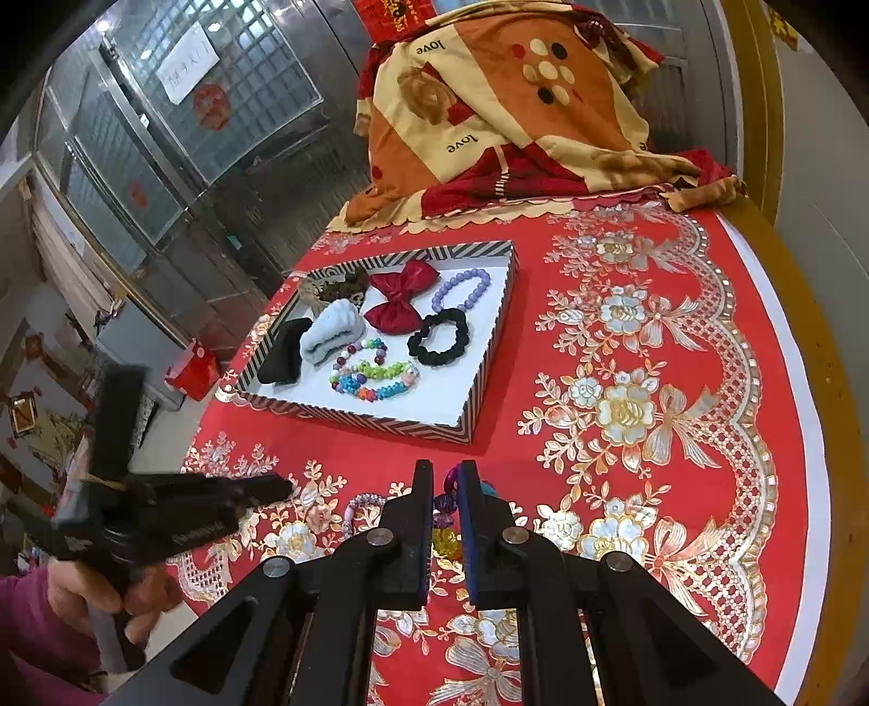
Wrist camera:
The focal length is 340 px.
(1) Is the black scrunchie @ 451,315 less than 4cm in width? Format: JSON
Solution: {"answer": false}
(2) Seen from the camera, does the red floral cloth @ 638,422 appear closer or farther than the black scrunchie? Format: JSON
Solution: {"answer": "closer"}
(3) To reach the black scrunchie, does the red floral cloth @ 638,422 need to go left or right, judging by the image? Format: JSON
Solution: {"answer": "left"}
(4) To put the red floral cloth @ 638,422 at the striped tray @ 472,253, which way in the frame must it move? Answer with up or down. Format: JSON
Solution: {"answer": "up"}
(5) For the red floral cloth @ 638,422 to end up at the striped tray @ 472,253, does it shift right or left? Format: JSON
Solution: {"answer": "left"}
